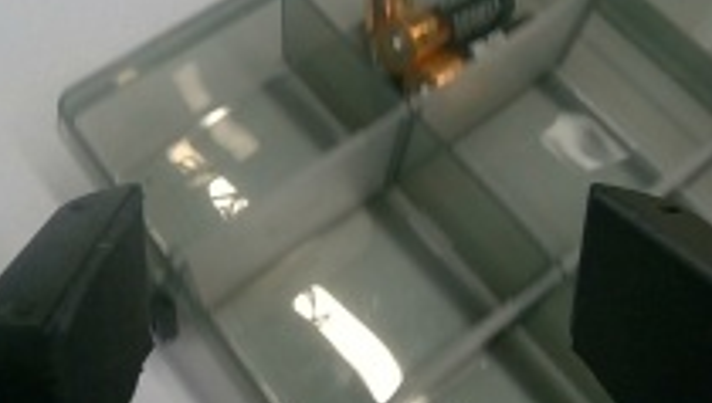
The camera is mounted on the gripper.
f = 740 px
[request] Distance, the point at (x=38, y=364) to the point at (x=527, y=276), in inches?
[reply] Approximately 5 inches.
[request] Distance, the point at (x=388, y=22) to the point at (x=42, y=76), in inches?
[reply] Approximately 4 inches.
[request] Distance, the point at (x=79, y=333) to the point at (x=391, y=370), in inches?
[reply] Approximately 5 inches.
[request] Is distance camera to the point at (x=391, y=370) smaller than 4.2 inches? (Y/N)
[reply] N.
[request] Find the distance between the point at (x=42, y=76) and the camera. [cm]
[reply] Approximately 21 centimetres.
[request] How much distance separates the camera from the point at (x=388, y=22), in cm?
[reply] Approximately 21 centimetres.
